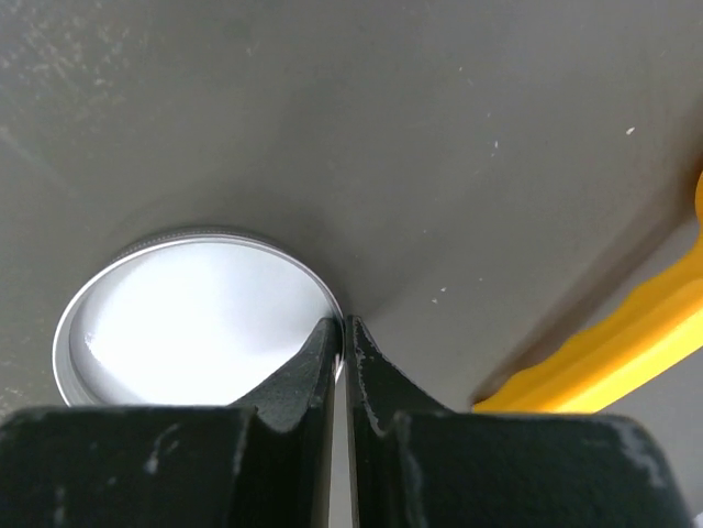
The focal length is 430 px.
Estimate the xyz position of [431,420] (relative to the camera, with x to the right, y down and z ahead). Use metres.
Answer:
(0.006, 0.012, 0.034)

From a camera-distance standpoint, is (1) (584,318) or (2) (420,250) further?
(1) (584,318)

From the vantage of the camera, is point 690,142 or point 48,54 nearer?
point 48,54

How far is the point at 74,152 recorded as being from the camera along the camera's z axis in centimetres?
10.6

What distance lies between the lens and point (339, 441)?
0.184 metres

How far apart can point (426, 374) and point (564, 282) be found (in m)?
0.067

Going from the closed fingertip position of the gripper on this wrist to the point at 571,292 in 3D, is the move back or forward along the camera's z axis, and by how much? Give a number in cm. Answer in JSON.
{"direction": "forward", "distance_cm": 2.7}

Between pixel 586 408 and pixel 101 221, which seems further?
pixel 586 408

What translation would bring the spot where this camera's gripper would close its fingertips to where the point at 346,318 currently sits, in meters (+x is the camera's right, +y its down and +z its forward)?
(0.002, -0.003, -0.003)

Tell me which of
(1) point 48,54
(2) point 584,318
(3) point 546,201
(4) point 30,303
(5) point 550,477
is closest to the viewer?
(5) point 550,477

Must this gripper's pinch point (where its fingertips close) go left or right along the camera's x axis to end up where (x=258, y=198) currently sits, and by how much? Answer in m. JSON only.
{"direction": "left", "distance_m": 0.023}

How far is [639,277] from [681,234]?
23mm

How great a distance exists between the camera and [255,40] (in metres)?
0.105

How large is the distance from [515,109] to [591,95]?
0.089ft

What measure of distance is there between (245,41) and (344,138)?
0.035 m

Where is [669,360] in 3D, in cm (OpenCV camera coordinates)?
(11.2, 3.3, 15.0)

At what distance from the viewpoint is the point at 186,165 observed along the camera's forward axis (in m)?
0.114

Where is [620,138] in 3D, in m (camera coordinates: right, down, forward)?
(0.092, -0.045, 0.147)

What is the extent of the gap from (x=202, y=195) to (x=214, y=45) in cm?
3.8

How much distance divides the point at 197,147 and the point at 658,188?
16.5cm

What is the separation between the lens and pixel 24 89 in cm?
9.8

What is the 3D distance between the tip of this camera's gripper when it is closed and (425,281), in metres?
0.034

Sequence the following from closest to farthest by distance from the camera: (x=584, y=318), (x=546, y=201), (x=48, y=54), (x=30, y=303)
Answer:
(x=48, y=54)
(x=30, y=303)
(x=546, y=201)
(x=584, y=318)

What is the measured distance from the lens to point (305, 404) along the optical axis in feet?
0.253

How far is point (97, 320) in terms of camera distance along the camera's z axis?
0.129 m

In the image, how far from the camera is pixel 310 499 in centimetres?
6.1

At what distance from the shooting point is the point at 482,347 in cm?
17.8
